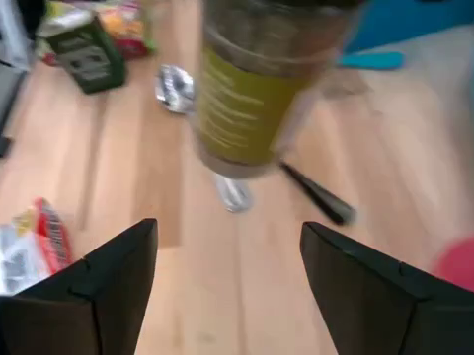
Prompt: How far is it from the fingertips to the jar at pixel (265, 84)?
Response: Measured at the fingertips, my distance to the jar at pixel (265, 84) is 50 millimeters.

